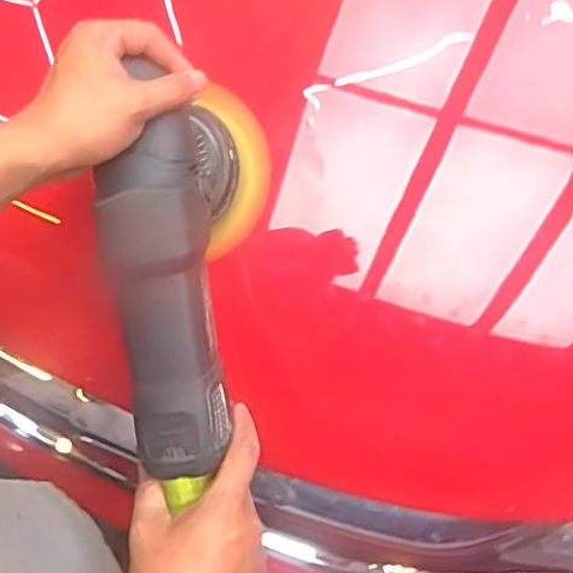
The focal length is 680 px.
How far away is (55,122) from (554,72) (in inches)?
46.53

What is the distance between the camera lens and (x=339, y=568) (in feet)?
2.576

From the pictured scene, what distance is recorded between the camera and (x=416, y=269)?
1417mm

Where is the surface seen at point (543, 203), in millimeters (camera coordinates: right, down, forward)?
(458, -158, 1341)

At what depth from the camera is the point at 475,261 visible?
54.15 inches

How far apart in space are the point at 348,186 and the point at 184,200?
1.050 meters

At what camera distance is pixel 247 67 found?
1623 millimetres

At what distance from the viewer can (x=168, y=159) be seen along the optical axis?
45.8 centimetres

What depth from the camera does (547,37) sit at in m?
1.364

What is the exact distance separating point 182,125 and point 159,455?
230 mm

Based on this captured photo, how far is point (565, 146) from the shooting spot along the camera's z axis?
4.427 ft

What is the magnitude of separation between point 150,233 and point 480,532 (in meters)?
0.418

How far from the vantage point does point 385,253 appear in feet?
4.771

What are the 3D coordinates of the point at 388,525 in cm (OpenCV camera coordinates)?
(8.6, 21.9, 66.0)

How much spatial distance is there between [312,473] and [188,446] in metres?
0.202

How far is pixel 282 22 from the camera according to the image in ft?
5.090

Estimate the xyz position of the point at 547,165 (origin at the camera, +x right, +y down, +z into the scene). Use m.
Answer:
(0.467, -0.230, 1.347)
